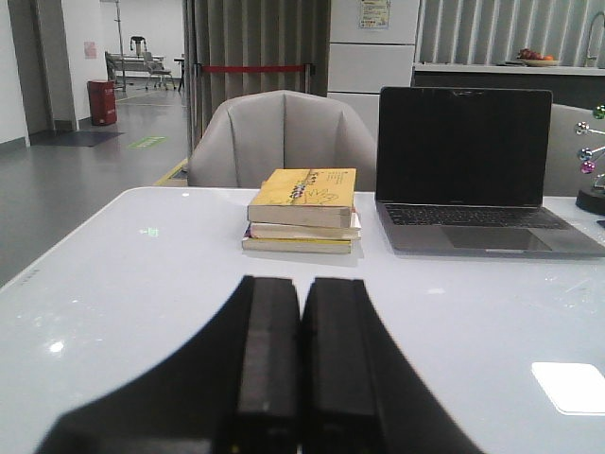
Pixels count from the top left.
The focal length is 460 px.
I need the depth offset of the spot at pixel (214, 118) relative to the spot at pixel (444, 313), please.
1. 25.8 in
2. 45.8 in
3. 8.1 in
4. 14.5 in
Answer: 1
depth of the spot at pixel (130, 254)
1. 40.1 in
2. 24.7 in
3. 9.4 in
4. 15.2 in
Answer: 2
With the spot at pixel (339, 368) as zero, what's the depth of the spot at pixel (443, 333)?
1. 15.3 in
2. 3.8 in
3. 30.8 in
4. 7.6 in
Answer: 1
Guess how far the spot at pixel (354, 123) is from the lens.
1. 24.3 in
2. 45.9 in
3. 12.8 in
Answer: 2
The spot at pixel (191, 183) is less than 20 in from camera, true?
1. Yes
2. No
Answer: 2
how far is the spot at pixel (354, 123) from the spot at pixel (444, 313) in real life
1. 61.8 in
2. 29.0 in
3. 13.6 in
4. 132.0 in
Answer: 2
Q: distance between the spot at pixel (214, 118) and the spot at pixel (130, 254)?
1. 107.9 in
2. 39.3 in
3. 65.1 in
4. 23.7 in
Answer: 4
